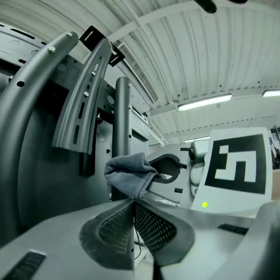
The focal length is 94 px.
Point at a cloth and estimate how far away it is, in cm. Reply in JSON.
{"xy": [130, 172], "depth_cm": 15.2}
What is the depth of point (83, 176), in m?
0.198
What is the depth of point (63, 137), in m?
0.137
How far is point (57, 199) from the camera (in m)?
0.139
